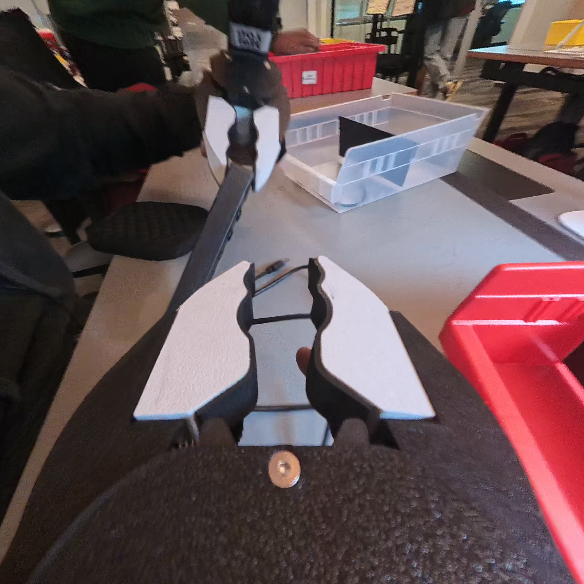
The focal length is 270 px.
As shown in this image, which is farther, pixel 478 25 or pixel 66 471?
pixel 478 25

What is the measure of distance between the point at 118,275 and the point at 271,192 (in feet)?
0.951

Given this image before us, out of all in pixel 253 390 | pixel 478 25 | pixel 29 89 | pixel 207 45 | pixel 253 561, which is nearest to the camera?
pixel 253 561

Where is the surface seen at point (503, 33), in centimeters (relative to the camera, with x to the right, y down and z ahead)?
(348.2, -427.6, 432.3)

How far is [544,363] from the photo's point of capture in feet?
0.779

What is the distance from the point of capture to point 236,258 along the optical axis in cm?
36.1

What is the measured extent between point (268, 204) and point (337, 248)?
0.543 feet

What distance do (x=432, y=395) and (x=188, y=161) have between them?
710 mm

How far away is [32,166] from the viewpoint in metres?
0.312

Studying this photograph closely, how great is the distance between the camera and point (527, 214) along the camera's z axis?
0.397 metres

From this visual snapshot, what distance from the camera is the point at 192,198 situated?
49.1 cm

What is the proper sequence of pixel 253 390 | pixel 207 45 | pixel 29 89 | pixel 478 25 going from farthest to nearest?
pixel 478 25 → pixel 207 45 → pixel 29 89 → pixel 253 390

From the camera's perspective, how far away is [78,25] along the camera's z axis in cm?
77.4

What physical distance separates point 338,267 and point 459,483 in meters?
0.082

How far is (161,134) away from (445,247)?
1.383ft

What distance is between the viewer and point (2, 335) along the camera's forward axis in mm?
223

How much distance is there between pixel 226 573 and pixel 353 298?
0.258ft

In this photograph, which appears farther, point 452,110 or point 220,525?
point 452,110

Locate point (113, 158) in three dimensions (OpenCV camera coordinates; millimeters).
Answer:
(-263, -199, 379)

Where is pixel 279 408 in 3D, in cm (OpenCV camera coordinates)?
(-1.0, 9.3, 22.2)

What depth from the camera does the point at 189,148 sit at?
394mm

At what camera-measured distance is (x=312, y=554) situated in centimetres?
4.2
